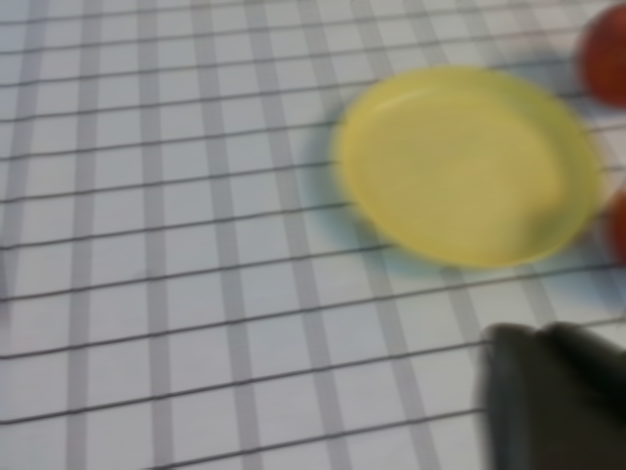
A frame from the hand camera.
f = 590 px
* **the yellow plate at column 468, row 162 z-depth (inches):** 18
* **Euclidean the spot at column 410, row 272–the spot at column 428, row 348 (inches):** 2
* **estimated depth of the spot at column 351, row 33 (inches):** 21
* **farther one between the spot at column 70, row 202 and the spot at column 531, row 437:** spot at column 70, row 202
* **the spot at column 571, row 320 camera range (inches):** 15
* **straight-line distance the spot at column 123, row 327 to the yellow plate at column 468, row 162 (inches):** 11
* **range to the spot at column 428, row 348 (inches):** 14
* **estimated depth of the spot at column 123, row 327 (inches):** 15
